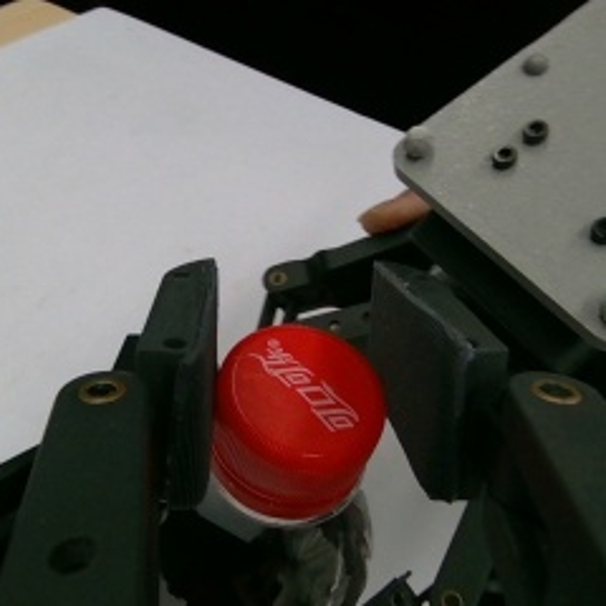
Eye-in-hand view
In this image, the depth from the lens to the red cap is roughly 0.09 m.
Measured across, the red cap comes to 0.03 m.
